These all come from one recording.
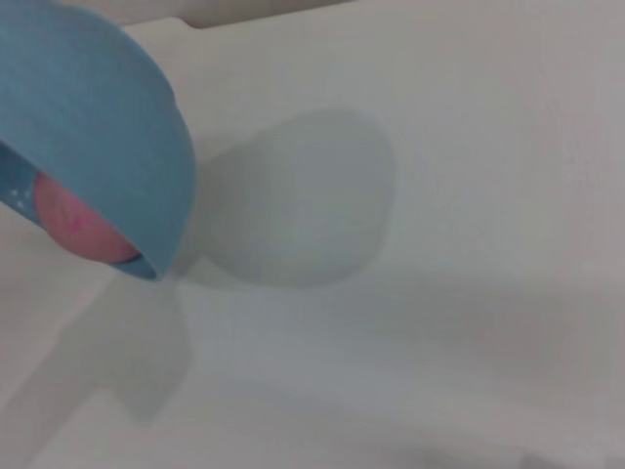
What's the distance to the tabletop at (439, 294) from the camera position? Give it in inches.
11.6 in

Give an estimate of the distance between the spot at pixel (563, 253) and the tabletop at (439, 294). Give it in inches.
2.4 in

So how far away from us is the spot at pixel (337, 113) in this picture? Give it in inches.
15.5 in

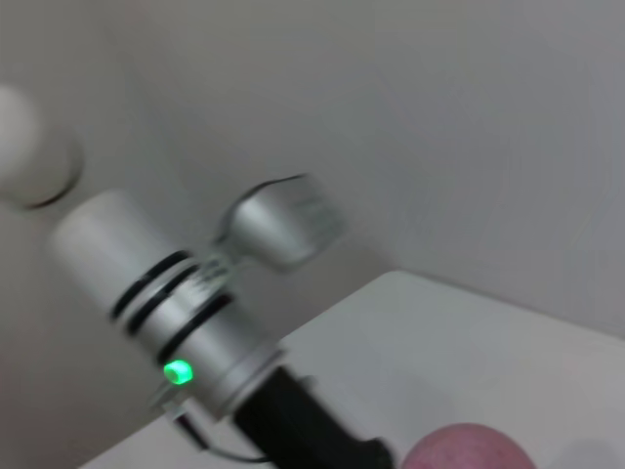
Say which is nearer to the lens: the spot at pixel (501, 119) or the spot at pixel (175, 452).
The spot at pixel (501, 119)

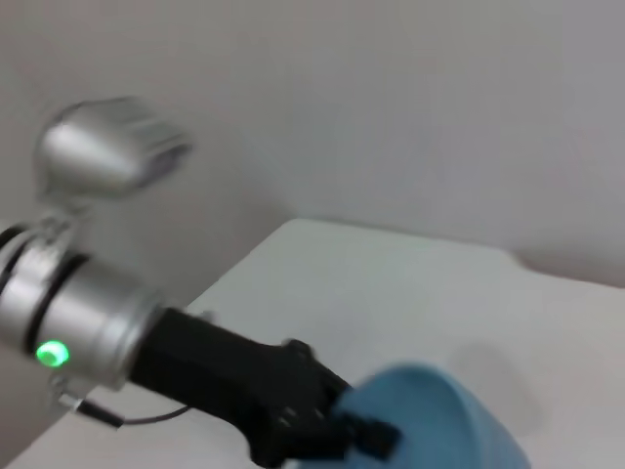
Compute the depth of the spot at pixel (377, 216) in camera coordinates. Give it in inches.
28.2 in

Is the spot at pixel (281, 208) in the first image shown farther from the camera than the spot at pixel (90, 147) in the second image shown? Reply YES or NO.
NO

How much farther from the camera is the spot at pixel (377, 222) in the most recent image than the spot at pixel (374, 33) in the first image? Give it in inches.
12.3 in

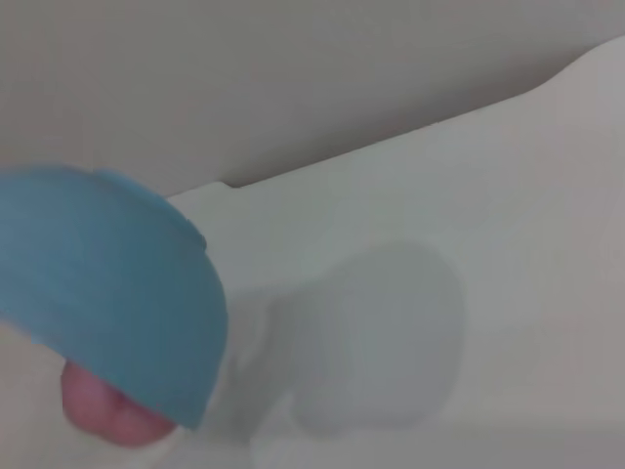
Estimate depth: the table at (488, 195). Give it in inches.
15.3 in

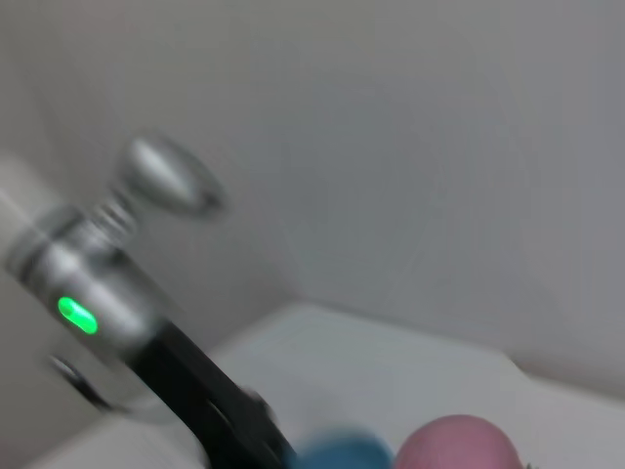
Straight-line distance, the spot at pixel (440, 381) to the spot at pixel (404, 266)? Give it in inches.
5.3 in

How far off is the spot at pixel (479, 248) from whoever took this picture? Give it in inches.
22.2 in

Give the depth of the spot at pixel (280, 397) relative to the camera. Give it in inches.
26.6 in

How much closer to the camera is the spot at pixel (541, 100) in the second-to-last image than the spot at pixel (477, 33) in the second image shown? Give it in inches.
3.4 in

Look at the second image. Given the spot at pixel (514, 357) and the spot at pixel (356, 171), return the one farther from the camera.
The spot at pixel (356, 171)

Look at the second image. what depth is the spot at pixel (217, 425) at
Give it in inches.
27.4 in

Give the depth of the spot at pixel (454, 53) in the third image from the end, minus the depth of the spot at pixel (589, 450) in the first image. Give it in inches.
9.4 in

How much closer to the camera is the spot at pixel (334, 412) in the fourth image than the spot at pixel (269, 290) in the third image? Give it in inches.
14.8 in

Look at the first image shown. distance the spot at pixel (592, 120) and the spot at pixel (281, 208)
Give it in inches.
7.2 in

